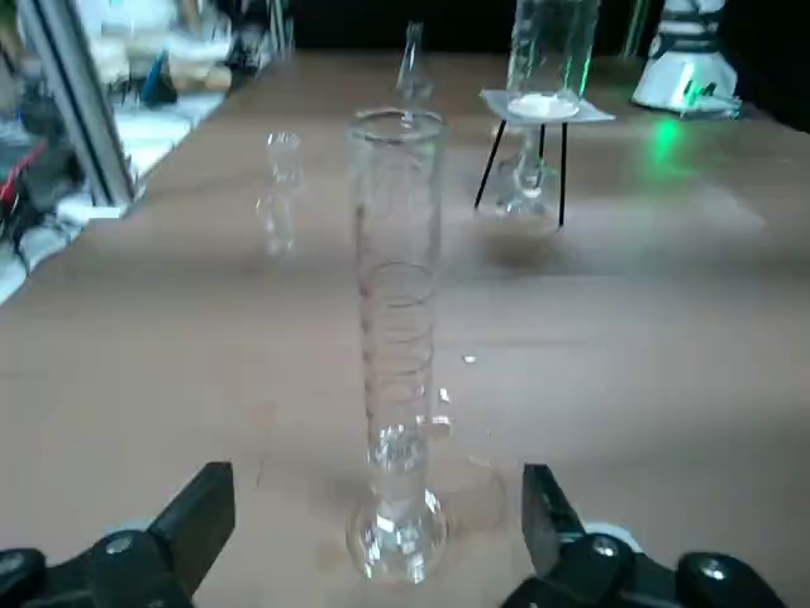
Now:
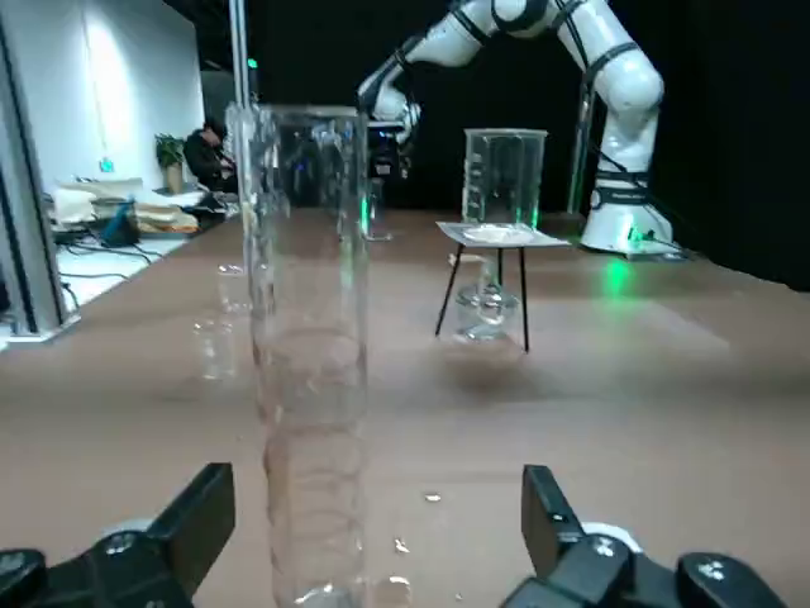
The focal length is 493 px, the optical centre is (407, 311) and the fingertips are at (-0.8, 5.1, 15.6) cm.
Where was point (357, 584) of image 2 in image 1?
[422, 428]
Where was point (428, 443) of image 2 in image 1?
[466, 313]
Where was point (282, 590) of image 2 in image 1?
[373, 431]
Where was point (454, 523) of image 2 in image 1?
[487, 380]
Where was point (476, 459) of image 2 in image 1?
[507, 327]
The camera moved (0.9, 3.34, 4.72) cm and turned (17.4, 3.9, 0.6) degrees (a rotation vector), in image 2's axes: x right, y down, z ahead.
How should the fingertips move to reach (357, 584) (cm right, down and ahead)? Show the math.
Same point in image 1: (422, 428)
Lens distortion: small
Without the rotation = (422, 428) rotated by (-17.4, -3.9, -0.6) degrees = (390, 604)
Disparity in x = 390 − 357 = 33 px
Pixels from centre = 390 − 407 = -17 px
Depth = (focal length × move right − pixels from centre × move ahead) ÷ disparity = (493 × 0.9 − (-17) × 4.72) ÷ 33 = (443.7 − (-80.24)) ÷ 33 = 523.94 ÷ 33 = 15.9 cm
Right of the camera = (x − centre x) × depth ÷ focal length = (357 − 407) × 15.9 ÷ 493 = -1.6 cm
Down from the camera = (y − centre y) × depth ÷ focal length = (584 − 311) × 15.9 ÷ 493 = 8.8 cm
From the fingertips = (right, down, depth) − fingertips = (-1.6, 8.8, 15.9) − (-0.8, 5.1, 15.6) = (-0.8, 3.7, 0.3) cm
Would closing now pinch that exact spot? no
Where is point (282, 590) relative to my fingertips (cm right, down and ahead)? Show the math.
Same point in image 1: (373, 431)
Lens distortion: small
Without the rotation = (373, 431) rotated by (-17.4, -3.9, -0.6) degrees = (334, 611)
Disparity in x = 334 − 282 = 52 px
Pixels from centre = 334 − 407 = -73 px
Depth = (focal length × move right − pixels from centre × move ahead) ÷ disparity = (493 × 0.9 − (-73) × 4.72) ÷ 52 = (443.7 − (-344.56)) ÷ 52 = 788.26 ÷ 52 = 15.2 cm
Right of the camera = (x − centre x) × depth ÷ focal length = (282 − 407) × 15.2 ÷ 493 = -3.9 cm
Down from the camera = (y − centre y) × depth ÷ focal length = (590 − 311) × 15.2 ÷ 493 = 8.6 cm
From the fingertips = (right, down, depth) − fingertips = (-3.9, 8.6, 15.2) − (-0.8, 5.1, 15.6) = (-3.1, 3.5, -0.4) cm
Would closing now pinch that exact spot? no
